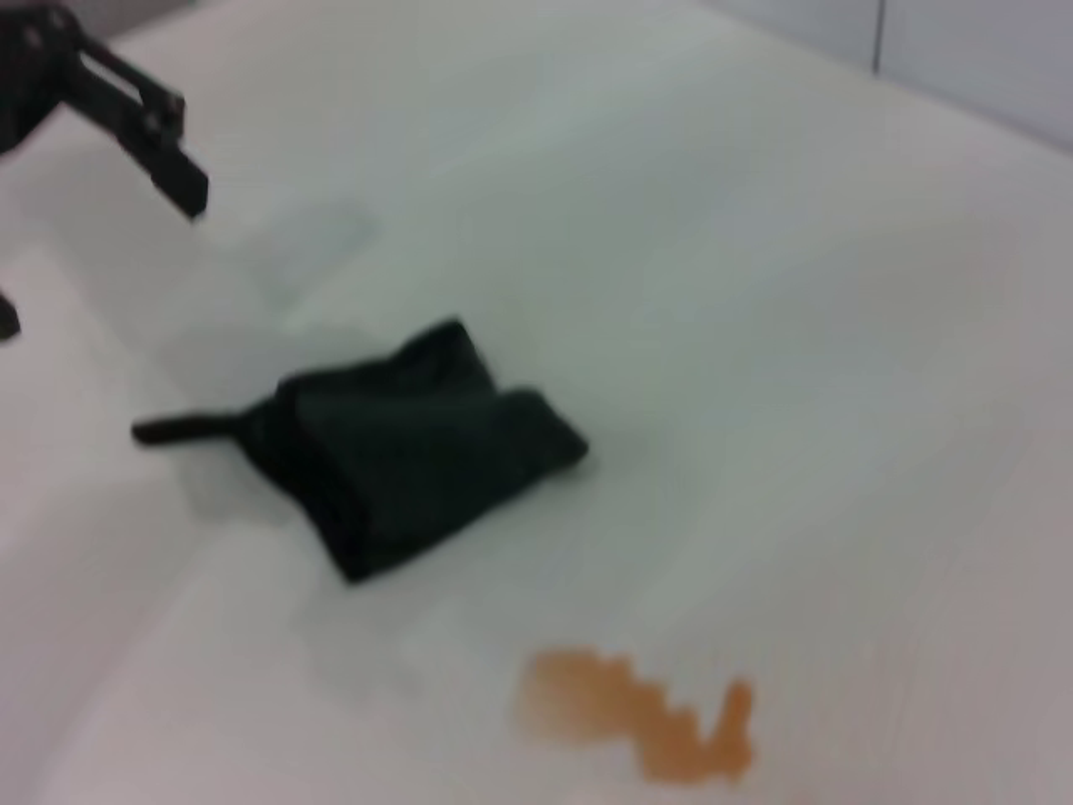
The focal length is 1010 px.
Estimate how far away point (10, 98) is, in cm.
31.3
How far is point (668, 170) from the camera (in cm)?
49.6
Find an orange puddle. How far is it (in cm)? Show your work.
Location: (579, 696)
Edges: (518, 694), (749, 742)
Span in the image = sqrt((749 - 518)**2 + (742 - 694)**2) = 236 px
Real span ~ 7.0 cm
Depth = focal length * real span / span in the image = 1010 * 7.0 / 236 = 30.0 cm
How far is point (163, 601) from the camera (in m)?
0.355
